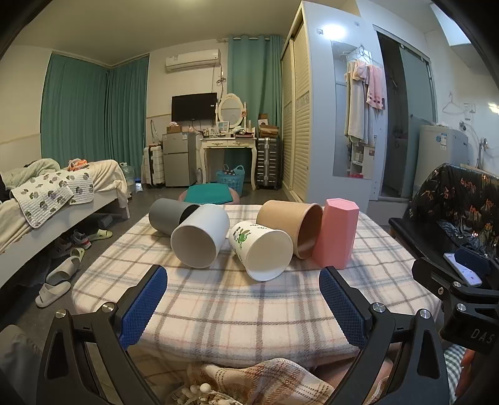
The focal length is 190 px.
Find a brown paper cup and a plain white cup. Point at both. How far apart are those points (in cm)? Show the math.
Brown paper cup: pixel (300, 221), depth: about 25.3 cm
Plain white cup: pixel (196, 241), depth: about 25.3 cm
Gap across the image: about 14.3 cm
Depth gap = 25.3 - 25.3 = 0.0 cm
Distance = sqrt(gap across the image^2 + depth gap^2) = sqrt(14.3^2 + 0.0^2) = 14.3 cm
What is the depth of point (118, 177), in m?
1.432
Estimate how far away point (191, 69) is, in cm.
234.4
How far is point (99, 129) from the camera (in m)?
2.552
